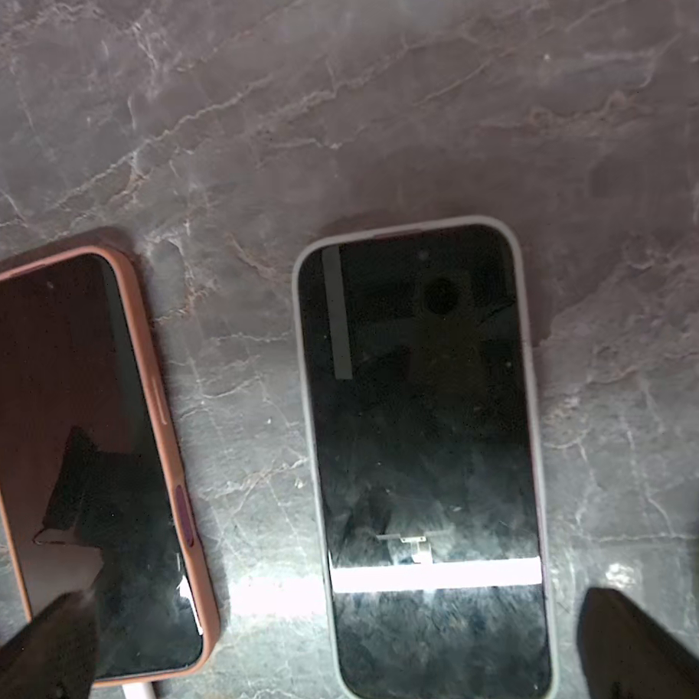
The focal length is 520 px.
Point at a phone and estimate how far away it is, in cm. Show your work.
Location: (408, 298)
Opposite edges: (315, 481), (539, 459)
Span in pixels = √((539 - 315)² + (481 - 459)²) = 225 px
Real span ≈ 7.4 cm
Depth = focal length · real span / span in pixels = 520 · 7.4 / 225 = 17.1 cm
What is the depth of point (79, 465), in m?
0.20
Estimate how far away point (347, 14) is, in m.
0.18
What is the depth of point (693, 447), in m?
0.16
